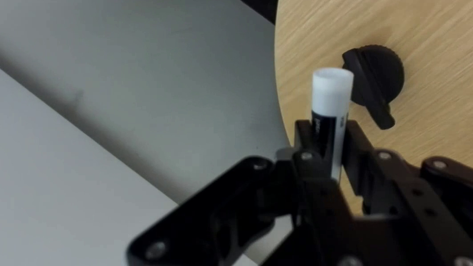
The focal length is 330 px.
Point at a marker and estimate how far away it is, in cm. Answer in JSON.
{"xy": [331, 78], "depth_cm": 14.6}
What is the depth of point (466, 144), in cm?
37.5
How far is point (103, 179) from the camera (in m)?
0.37
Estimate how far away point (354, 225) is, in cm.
8.6
